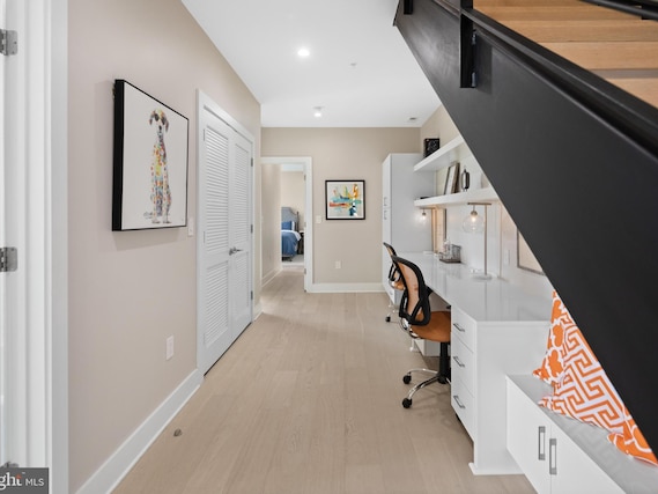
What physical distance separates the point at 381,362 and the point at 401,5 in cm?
257

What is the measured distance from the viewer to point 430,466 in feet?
6.20

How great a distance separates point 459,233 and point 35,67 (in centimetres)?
375

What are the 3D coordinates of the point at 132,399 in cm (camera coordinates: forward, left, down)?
(200, 98, 76)

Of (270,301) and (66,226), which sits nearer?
(66,226)

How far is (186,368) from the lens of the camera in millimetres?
2673

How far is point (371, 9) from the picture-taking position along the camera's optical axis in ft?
8.87

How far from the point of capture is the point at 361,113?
5.42 metres

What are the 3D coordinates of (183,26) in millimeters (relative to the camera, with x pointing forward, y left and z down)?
(2627, 957, -1453)

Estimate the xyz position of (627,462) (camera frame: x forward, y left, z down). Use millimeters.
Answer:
(1147, -882, 636)

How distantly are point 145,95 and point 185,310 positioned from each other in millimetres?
1355

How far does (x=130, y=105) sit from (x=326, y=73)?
245 cm

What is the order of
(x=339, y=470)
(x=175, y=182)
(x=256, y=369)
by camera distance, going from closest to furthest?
(x=339, y=470) < (x=175, y=182) < (x=256, y=369)

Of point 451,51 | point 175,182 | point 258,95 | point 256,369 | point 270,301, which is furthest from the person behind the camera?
point 270,301

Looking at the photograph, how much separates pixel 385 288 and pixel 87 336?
4453 millimetres

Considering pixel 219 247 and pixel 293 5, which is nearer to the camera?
pixel 293 5

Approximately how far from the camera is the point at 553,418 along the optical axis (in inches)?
55.8

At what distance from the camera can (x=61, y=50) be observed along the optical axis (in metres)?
1.47

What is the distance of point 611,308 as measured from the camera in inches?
25.7

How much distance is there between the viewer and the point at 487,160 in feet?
3.81

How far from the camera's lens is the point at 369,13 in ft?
9.02

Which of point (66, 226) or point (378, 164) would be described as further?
point (378, 164)

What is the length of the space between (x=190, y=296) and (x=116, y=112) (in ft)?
4.33
